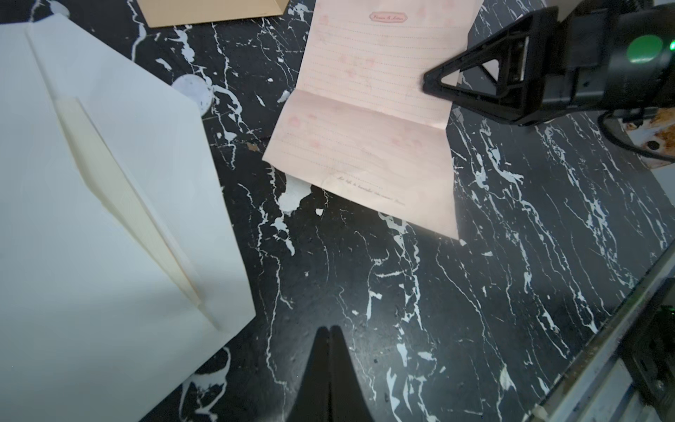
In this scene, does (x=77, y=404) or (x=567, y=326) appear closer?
(x=77, y=404)

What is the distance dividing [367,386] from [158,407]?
0.382 feet

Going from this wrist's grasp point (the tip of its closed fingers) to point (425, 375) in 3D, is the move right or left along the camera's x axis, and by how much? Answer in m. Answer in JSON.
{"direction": "right", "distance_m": 0.068}

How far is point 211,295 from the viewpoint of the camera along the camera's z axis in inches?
5.19

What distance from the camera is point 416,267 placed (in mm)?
191

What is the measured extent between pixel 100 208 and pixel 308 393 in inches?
5.71

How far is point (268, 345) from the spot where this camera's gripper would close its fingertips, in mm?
65

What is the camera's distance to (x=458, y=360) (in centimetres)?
18.0

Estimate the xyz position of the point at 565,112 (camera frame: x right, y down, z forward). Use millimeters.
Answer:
(150, -56, 151)

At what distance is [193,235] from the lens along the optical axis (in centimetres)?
13.5

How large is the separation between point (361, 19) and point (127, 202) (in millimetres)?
233

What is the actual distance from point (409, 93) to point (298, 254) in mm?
159

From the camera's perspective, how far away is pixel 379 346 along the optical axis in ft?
0.535

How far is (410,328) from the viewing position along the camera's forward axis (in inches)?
6.86

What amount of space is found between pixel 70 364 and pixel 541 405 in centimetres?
31.6

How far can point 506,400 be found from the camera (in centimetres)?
18.4

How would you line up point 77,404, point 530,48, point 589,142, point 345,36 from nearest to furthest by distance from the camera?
point 77,404, point 530,48, point 345,36, point 589,142

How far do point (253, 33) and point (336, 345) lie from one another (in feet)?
0.756

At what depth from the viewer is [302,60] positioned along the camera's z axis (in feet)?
0.697

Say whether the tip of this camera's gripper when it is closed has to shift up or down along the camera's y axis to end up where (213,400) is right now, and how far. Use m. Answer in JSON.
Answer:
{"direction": "down", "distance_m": 0.046}

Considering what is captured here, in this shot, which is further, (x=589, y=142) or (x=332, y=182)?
(x=589, y=142)

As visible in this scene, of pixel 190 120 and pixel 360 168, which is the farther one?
pixel 360 168

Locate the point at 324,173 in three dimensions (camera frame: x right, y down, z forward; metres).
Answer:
(-0.004, -0.021, 0.165)

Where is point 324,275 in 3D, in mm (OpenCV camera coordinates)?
(-4, 45, 164)

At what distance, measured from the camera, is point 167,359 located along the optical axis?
0.118 m

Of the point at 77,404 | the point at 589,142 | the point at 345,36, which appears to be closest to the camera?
the point at 77,404

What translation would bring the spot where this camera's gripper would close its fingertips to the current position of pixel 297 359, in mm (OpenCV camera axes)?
(-20, 38, 49)
